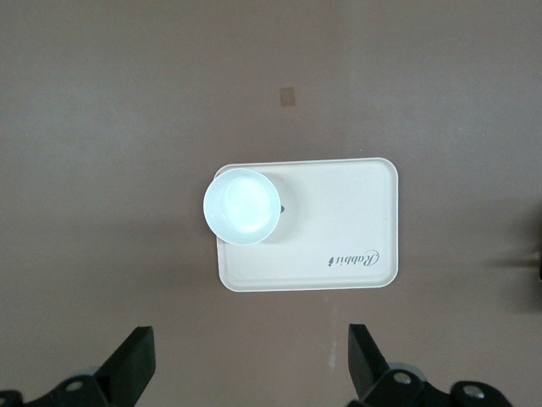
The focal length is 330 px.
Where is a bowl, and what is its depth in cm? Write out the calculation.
Position in the image: (241, 201)
Edge pixels: (203, 206), (280, 206)
Apparent size = 280 - 203 = 77 px
Physical size ~ 11.9 cm
Distance = focal length * physical size / apparent size = 330 * 11.9 / 77 = 51.0 cm
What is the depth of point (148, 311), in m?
0.584
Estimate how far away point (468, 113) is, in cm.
52.4
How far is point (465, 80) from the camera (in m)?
0.518
